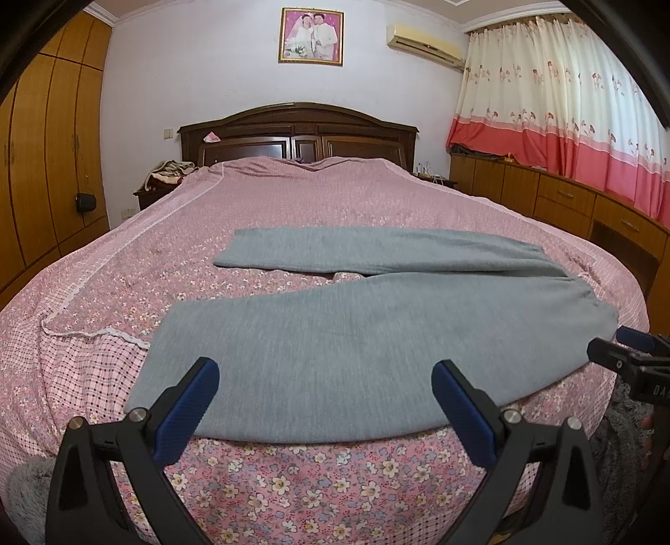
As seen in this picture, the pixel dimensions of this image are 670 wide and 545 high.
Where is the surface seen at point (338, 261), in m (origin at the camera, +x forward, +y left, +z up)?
(0.339, -0.019, 0.033)

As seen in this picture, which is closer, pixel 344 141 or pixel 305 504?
pixel 305 504

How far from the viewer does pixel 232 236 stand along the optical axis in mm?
459

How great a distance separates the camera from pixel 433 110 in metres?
2.006

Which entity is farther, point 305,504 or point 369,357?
point 369,357

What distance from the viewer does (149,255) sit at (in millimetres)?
390

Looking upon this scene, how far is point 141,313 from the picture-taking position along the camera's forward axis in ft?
0.790

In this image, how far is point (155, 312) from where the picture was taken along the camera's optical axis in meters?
0.244

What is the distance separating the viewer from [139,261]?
1.194 ft

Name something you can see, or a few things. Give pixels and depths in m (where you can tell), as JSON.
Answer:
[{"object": "bed", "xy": [293, 196]}, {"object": "dark wooden headboard", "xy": [297, 131], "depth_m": 1.921}]

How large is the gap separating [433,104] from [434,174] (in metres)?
0.785

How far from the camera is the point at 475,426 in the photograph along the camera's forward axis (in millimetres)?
64

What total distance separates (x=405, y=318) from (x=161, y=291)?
29.2 cm

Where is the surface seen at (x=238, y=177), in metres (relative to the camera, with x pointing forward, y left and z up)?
(1.442, 0.535, 0.680)

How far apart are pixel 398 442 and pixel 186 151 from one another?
2.455m

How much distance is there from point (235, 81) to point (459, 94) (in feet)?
7.550

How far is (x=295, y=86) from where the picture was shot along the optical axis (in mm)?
1750

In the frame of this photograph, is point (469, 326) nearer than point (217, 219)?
Yes
